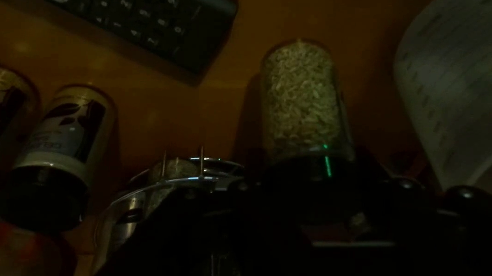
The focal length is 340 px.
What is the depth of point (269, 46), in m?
0.231
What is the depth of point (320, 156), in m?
0.156
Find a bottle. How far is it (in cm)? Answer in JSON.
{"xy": [41, 200], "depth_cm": 17.8}
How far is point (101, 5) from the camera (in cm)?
17.9
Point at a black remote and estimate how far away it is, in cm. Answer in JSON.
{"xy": [164, 9], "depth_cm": 18.4}
